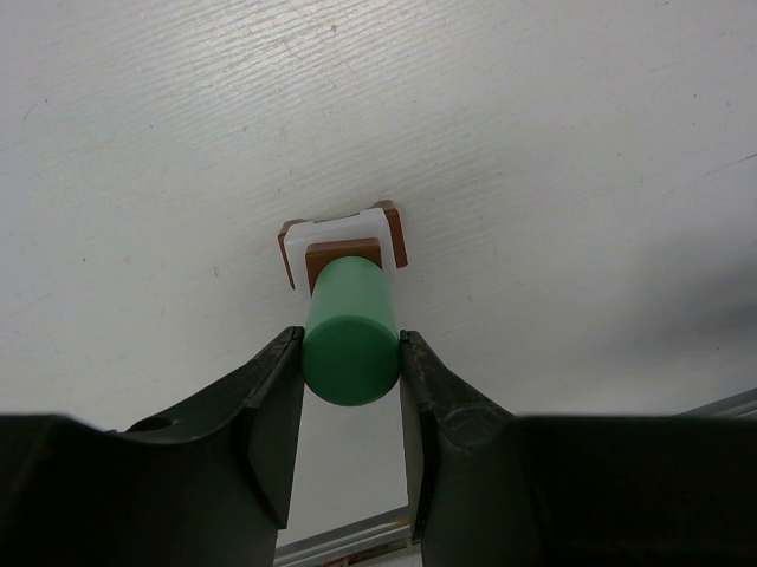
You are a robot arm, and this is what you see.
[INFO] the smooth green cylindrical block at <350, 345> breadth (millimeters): 26
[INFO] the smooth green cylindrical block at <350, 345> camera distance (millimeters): 131
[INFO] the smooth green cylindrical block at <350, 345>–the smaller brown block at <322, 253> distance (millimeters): 62
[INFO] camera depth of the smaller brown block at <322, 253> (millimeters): 184
